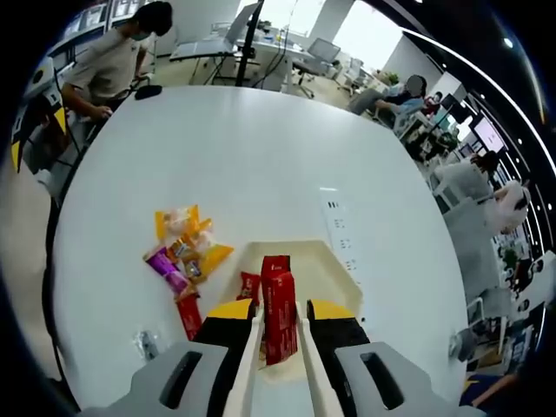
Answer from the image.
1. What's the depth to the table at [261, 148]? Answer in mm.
Around 387 mm
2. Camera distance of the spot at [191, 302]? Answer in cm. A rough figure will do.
Around 20 cm
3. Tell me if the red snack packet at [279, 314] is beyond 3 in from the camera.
Yes
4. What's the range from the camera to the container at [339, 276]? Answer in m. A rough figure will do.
Around 0.27 m
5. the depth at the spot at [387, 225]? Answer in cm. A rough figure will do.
Around 39 cm
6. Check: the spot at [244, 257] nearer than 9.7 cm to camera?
No
